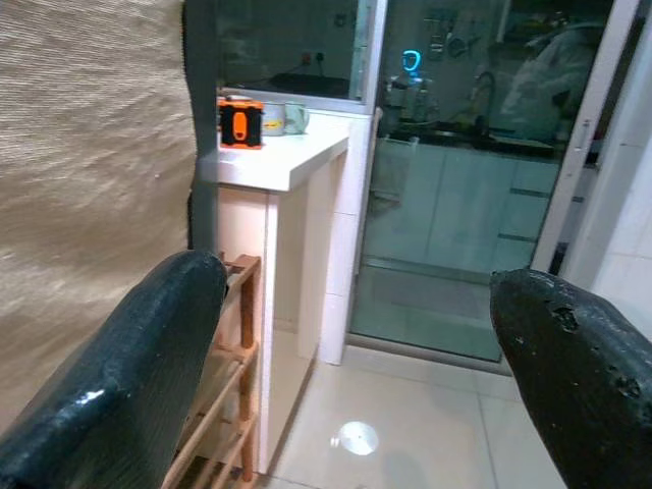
The surface at x=631, y=205 sits 1009 mm from the camera.
The surface at x=367, y=87 sits 1148 mm from the camera.
The surface at x=362, y=219 sits 1291 mm from the camera.
The surface at x=350, y=256 sits 1290 mm from the camera.
The surface at x=36, y=26 sits 264 mm from the camera.
